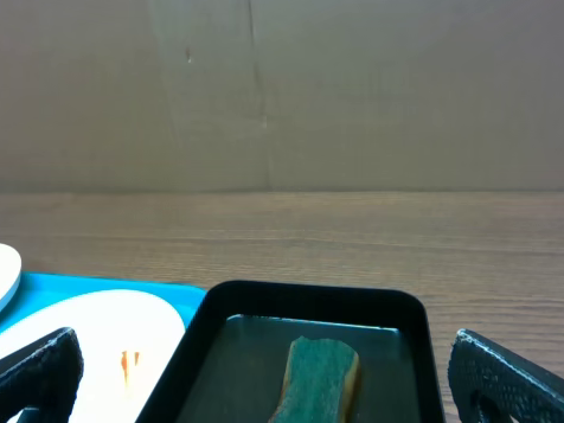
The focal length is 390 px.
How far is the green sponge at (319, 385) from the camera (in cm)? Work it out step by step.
Physical size ~ 4.8 cm
Endpoints: (284, 376), (352, 395)
Size in pixels = sqrt((352 - 284)**2 + (395 - 376)**2) = 71 px
Depth = focal length * physical size / size in pixels = 390 * 4.8 / 71 = 26.4 cm
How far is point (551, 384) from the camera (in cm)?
6.5
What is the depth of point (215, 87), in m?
0.594
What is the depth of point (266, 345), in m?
0.337
